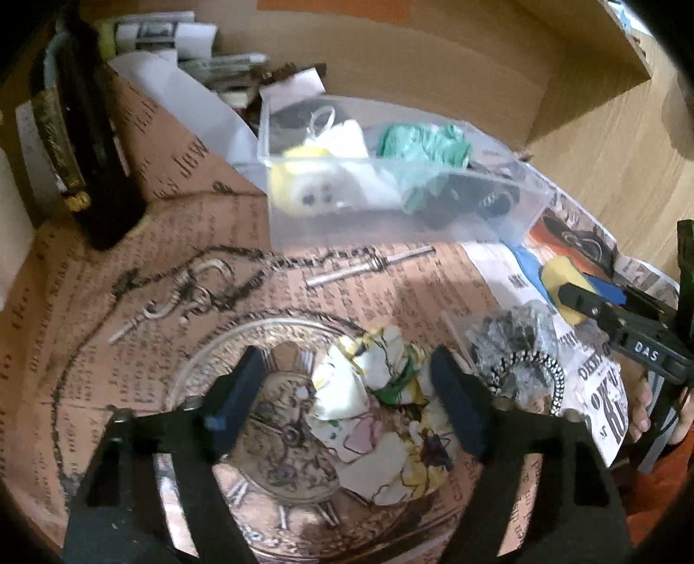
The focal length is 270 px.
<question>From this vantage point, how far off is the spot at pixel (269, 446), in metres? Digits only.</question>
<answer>0.096</answer>
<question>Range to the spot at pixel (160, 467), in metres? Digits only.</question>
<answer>0.073</answer>
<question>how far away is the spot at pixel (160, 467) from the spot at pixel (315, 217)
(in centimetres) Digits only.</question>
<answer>16.3</answer>
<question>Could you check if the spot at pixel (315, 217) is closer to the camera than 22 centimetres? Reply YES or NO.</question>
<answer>YES</answer>
